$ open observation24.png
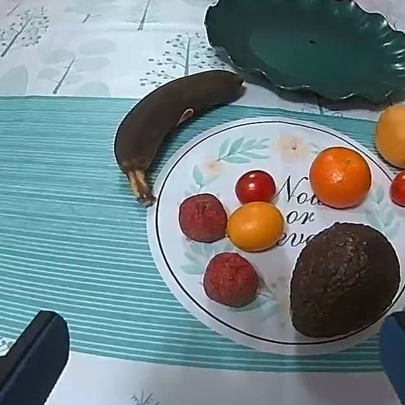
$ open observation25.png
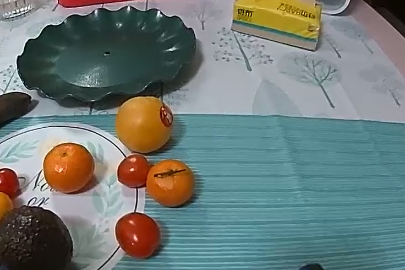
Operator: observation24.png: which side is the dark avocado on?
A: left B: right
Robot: B
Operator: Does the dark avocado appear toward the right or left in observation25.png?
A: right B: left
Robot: B
